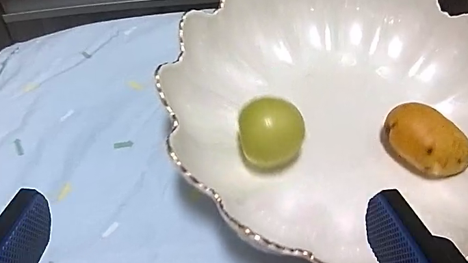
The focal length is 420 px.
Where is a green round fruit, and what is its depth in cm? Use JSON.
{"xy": [271, 126], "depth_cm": 27.3}
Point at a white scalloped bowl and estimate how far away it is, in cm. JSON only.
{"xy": [347, 46], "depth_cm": 36.8}
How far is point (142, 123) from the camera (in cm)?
33.5
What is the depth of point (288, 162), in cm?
30.1
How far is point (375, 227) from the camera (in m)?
0.103
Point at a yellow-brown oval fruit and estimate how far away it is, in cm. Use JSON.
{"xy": [419, 136], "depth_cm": 26.9}
